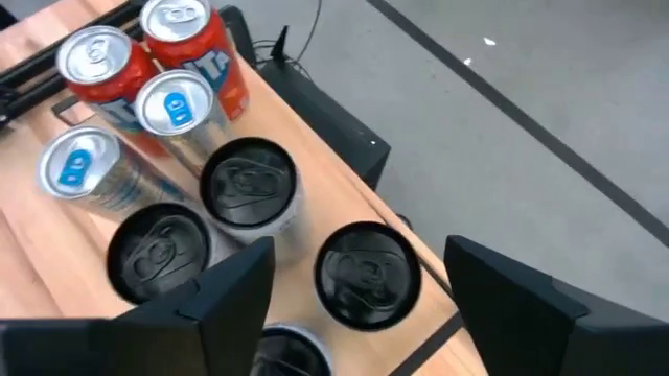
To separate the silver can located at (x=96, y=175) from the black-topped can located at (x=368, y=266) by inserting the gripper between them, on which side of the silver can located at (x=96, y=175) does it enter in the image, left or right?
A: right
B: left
A
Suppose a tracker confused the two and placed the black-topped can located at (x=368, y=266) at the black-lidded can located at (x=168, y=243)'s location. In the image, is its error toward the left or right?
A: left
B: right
A
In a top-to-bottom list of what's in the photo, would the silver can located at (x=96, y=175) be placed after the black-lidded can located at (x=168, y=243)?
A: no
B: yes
A
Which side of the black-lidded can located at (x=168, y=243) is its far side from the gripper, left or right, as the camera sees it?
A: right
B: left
B
